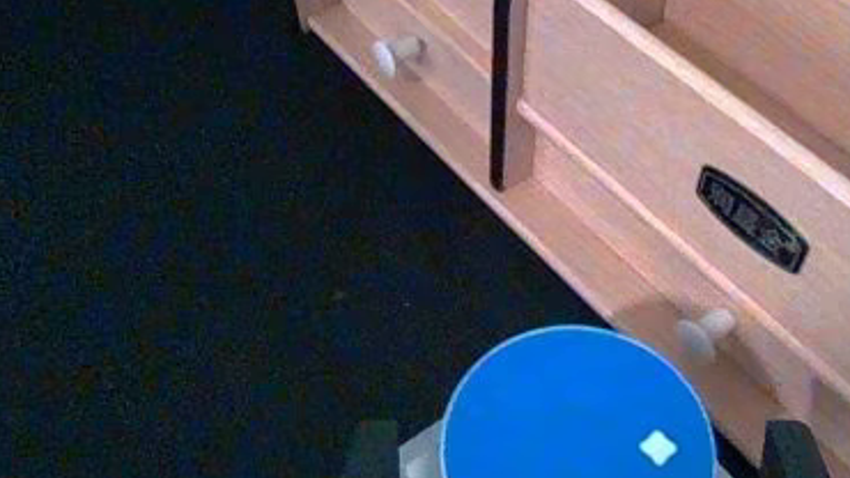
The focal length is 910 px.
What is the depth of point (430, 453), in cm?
19.3
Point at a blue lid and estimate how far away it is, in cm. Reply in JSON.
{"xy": [577, 440], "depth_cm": 17.6}
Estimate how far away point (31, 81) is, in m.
0.310
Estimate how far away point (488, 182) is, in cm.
28.3
